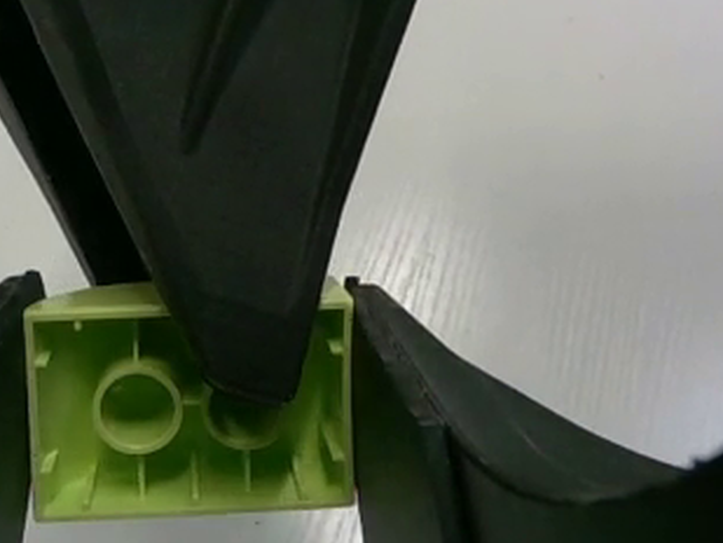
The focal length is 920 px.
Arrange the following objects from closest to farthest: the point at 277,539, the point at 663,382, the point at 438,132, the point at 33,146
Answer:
the point at 33,146 → the point at 277,539 → the point at 663,382 → the point at 438,132

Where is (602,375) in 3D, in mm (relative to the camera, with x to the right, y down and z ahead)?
(105, 45, 428)

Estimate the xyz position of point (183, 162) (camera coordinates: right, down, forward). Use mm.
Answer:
(-24, -15, 122)

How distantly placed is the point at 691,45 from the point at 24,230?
370 millimetres

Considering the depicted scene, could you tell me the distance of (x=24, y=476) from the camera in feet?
0.42

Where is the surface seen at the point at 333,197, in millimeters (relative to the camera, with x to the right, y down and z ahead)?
(-4, -10, 129)

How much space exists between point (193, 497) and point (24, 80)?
73 millimetres

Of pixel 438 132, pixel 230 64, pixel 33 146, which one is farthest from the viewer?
pixel 438 132

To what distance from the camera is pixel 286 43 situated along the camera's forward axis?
0.426 feet

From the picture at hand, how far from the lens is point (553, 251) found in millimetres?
455

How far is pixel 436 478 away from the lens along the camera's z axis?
0.291 feet

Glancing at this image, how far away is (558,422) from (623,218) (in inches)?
15.26

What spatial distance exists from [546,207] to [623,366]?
3.35 inches

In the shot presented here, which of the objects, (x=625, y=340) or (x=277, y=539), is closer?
(x=277, y=539)

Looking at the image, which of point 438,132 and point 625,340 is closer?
point 625,340

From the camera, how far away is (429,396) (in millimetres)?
100

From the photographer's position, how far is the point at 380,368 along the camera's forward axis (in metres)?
0.12

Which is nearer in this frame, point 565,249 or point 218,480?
point 218,480

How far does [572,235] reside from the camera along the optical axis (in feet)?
1.51

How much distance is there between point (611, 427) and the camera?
1.371 ft

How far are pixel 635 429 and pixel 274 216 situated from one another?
32.7 cm

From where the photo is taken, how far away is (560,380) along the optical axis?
0.43m

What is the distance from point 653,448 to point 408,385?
338 mm
